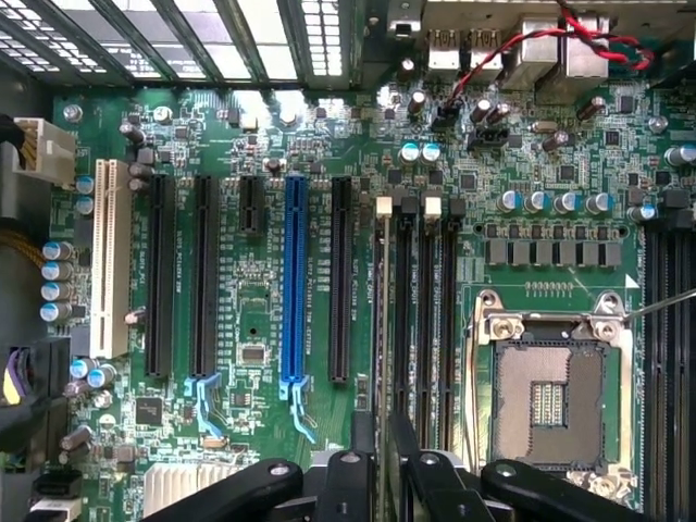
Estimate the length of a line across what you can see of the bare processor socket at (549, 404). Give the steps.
True span ~ 5.0 cm
Opposite edges: (494, 402), (602, 406)
Apparent span = sqrt((602 - 494)**2 + (406 - 402)**2) = 108 px
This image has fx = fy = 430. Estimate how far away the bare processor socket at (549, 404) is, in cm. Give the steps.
Distance = focal length * true span / apparent span = 430 * 5.0 / 108 = 19.9 cm
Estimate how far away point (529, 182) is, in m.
0.198
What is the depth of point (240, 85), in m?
0.198
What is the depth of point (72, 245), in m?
0.198
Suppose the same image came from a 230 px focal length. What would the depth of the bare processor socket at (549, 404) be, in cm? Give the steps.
Distance = focal length * true span / apparent span = 230 * 5.0 / 108 = 10.6 cm
